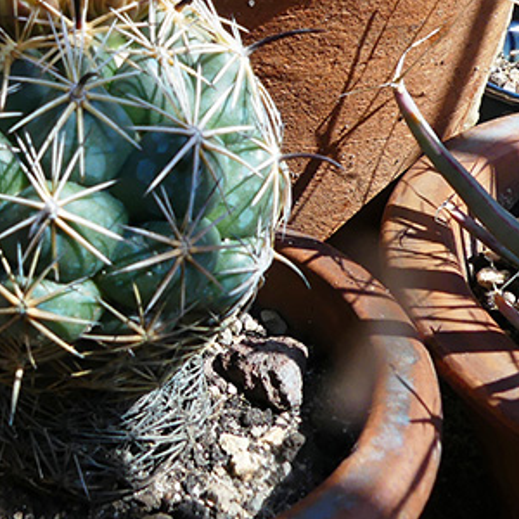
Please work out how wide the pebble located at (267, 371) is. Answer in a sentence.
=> The pebble located at (267, 371) measures 15 mm across.
